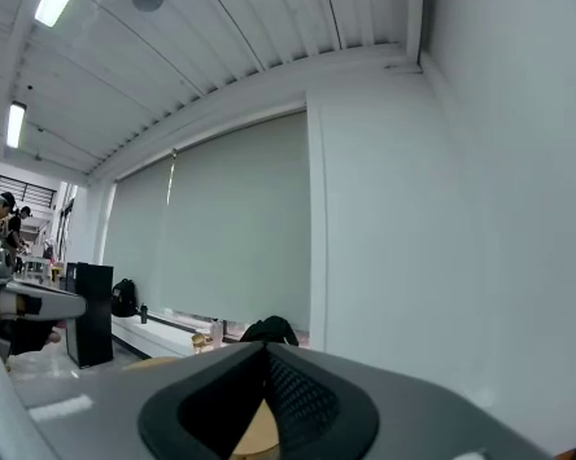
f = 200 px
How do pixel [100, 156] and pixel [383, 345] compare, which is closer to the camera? Pixel [383, 345].
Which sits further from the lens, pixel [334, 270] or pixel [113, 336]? Pixel [113, 336].
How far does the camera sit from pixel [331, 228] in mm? 1216 millimetres.
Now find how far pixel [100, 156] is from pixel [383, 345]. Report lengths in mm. 4483 millimetres.
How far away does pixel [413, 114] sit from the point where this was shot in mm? 1197 millimetres.
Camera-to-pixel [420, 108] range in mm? 1186 millimetres.
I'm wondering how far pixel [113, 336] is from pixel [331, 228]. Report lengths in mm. 2982 millimetres.
